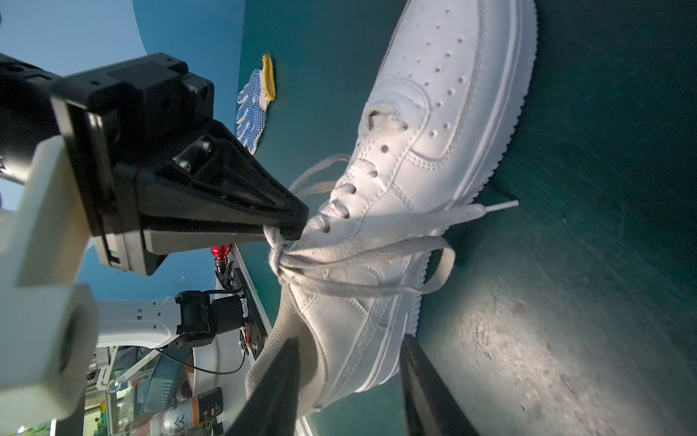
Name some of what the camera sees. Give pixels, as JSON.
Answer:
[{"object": "flat white laces", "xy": [364, 249]}]

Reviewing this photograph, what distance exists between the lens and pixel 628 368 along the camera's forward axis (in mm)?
118

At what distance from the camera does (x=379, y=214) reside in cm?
13.7

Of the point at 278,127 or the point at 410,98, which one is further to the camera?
the point at 278,127

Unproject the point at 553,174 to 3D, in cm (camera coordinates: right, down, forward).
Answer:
(10.4, -2.1, 13.3)

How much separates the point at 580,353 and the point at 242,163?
0.191 m

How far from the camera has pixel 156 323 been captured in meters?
0.414

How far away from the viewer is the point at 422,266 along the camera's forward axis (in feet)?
0.603

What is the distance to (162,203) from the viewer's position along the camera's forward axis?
0.382ft

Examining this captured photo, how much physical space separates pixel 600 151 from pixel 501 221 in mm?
53

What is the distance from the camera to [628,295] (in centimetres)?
11.6

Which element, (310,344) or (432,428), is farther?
(310,344)

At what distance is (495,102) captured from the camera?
0.124 metres

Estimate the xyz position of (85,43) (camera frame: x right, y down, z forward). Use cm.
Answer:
(-51.0, -31.6, 47.9)

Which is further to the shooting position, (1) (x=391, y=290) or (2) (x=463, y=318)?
(2) (x=463, y=318)

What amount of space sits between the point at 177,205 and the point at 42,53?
0.659 meters

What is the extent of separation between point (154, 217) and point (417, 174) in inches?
5.10

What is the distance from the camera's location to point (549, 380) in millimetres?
141
